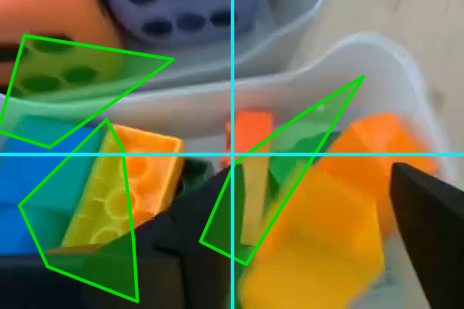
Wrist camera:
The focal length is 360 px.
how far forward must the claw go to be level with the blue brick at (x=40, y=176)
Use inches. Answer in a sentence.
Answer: That'd be 1.0 inches.
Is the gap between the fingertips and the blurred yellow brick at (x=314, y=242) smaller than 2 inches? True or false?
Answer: True
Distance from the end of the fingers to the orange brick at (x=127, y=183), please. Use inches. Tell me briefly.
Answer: 3.4 inches in a straight line.
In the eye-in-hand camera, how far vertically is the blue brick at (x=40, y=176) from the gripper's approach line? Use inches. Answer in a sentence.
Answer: Jog 0.6 inches down.
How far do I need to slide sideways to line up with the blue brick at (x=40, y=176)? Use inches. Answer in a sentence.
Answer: It's 4.1 inches to the left.
